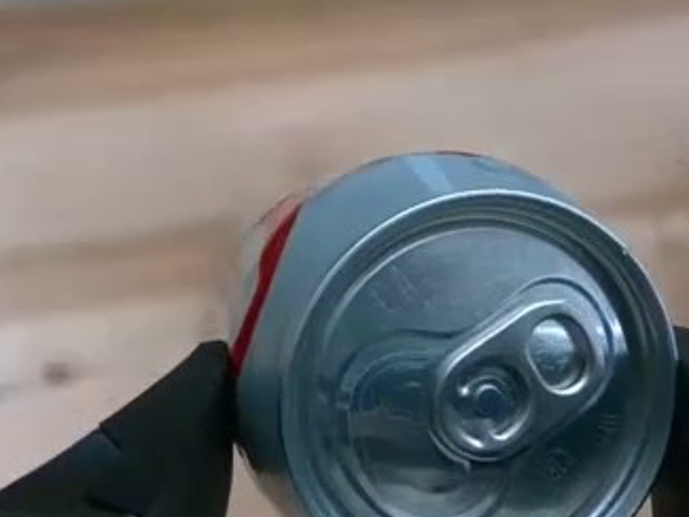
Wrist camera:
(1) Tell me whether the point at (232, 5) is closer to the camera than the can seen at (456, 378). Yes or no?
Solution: no
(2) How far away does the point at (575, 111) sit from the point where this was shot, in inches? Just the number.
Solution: 8.6
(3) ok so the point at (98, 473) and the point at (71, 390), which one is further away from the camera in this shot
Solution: point at (71, 390)
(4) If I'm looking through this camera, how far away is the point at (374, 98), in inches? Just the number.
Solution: 8.0
